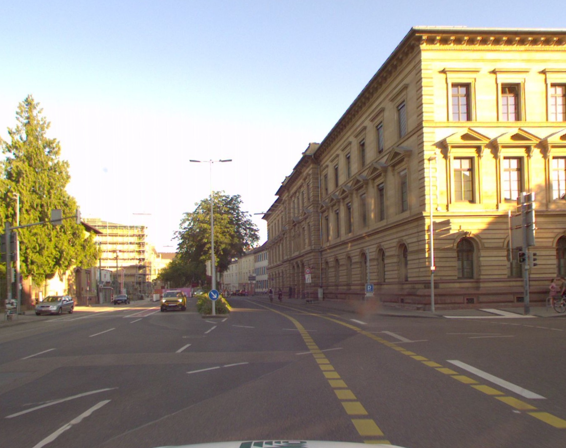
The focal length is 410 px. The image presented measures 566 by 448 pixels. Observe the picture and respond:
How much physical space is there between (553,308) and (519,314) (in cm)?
338

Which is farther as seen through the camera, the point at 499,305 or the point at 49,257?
the point at 49,257

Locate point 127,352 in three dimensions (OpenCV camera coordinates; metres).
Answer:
(-3.94, 3.21, 9.85)

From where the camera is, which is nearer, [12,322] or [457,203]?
[12,322]

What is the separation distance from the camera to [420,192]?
26091 mm

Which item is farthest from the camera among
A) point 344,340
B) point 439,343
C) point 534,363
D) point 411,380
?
point 344,340

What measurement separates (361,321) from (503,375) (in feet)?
38.0

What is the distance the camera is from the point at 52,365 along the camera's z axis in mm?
8360

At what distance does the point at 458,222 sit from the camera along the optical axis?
2502 cm

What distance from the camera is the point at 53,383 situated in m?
6.51

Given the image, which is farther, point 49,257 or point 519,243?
point 49,257

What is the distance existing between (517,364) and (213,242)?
89.4ft

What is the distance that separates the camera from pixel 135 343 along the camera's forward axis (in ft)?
37.6

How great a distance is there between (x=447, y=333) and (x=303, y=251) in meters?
39.5

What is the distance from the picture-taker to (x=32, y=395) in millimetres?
5739

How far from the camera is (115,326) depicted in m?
18.1

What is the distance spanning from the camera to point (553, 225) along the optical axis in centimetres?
2554

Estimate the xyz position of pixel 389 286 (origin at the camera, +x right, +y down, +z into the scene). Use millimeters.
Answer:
(7541, 4497, 29200)

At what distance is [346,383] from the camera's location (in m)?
6.33

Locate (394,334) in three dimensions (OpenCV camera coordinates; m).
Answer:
(3.57, 3.55, 12.99)

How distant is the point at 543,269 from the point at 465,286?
188 inches

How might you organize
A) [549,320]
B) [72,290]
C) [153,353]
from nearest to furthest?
[153,353], [549,320], [72,290]

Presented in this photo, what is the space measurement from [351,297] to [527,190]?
15.9m
